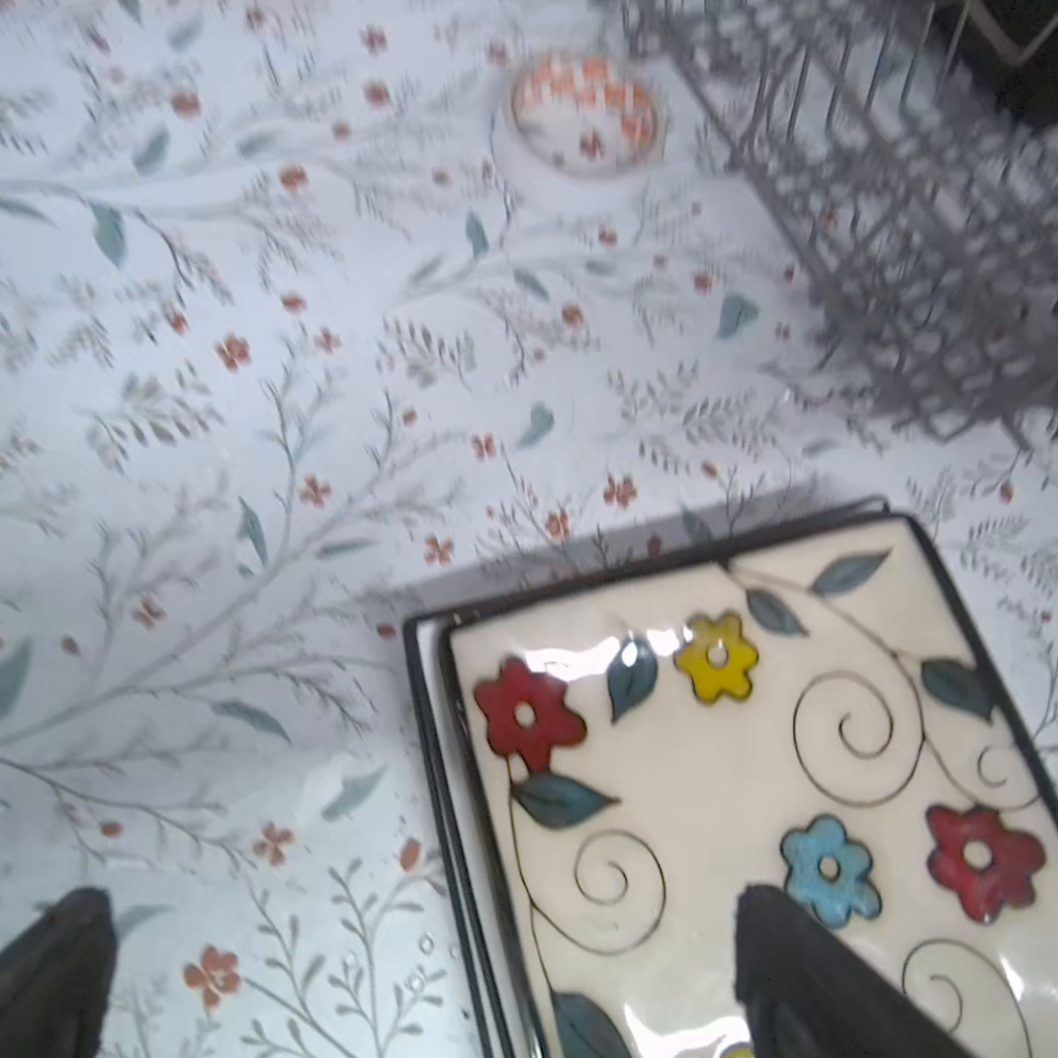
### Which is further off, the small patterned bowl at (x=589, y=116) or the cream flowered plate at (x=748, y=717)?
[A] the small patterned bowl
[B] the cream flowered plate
[A] the small patterned bowl

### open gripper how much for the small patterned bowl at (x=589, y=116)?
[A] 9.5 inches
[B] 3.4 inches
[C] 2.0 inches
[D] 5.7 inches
[B] 3.4 inches

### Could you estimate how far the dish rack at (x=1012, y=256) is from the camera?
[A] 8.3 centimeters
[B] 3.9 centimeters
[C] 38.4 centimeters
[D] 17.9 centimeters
[C] 38.4 centimeters

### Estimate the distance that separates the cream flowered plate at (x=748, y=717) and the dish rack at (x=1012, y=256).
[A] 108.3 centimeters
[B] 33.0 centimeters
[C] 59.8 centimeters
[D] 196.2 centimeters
[B] 33.0 centimeters

